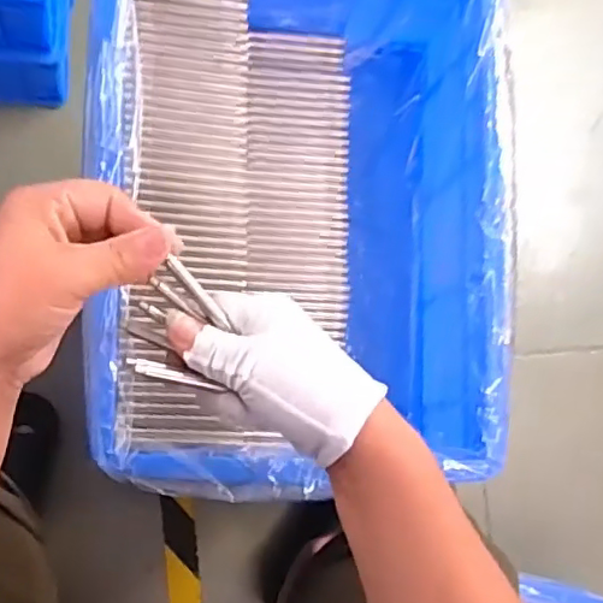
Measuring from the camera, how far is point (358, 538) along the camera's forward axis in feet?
1.206

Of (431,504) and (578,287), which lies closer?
(431,504)

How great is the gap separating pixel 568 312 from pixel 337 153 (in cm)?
61.1

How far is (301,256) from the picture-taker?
2.001 feet

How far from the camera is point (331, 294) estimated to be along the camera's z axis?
1.976ft

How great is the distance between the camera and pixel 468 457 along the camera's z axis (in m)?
0.525

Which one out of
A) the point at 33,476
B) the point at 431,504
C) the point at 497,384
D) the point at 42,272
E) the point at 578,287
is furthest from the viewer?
the point at 578,287

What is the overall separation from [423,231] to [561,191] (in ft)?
1.845

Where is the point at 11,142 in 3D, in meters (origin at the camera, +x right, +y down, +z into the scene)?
(-0.378, -0.196, 0.891)

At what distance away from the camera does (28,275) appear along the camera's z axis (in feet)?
1.015

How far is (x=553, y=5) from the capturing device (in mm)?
1243

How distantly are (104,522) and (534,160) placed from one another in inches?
32.86

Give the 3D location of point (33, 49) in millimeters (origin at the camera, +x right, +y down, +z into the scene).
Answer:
(-310, -275, 810)

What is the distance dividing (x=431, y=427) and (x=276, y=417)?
285 mm

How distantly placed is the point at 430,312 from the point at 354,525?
28.6 centimetres

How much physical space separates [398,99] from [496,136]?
14.0cm

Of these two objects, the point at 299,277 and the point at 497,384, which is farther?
the point at 299,277

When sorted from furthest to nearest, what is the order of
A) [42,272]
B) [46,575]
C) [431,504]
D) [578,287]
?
[578,287]
[46,575]
[431,504]
[42,272]

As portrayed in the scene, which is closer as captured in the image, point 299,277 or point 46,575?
point 46,575

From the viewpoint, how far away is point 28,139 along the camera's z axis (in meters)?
0.901

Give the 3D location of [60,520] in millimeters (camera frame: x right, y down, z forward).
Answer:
(-299, 272, 774)

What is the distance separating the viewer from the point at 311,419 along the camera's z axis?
1.107 feet

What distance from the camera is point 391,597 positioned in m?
0.361
